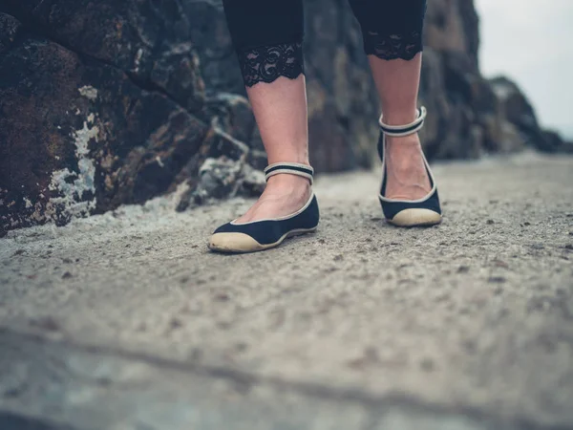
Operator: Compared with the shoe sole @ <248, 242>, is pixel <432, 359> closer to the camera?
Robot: Yes.
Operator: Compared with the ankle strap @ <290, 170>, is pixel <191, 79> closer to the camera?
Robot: No.
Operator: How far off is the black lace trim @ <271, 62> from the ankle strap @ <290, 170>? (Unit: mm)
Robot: Just about 171 mm.
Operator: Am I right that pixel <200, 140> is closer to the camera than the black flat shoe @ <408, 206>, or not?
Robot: No.
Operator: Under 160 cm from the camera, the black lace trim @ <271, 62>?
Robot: Yes.
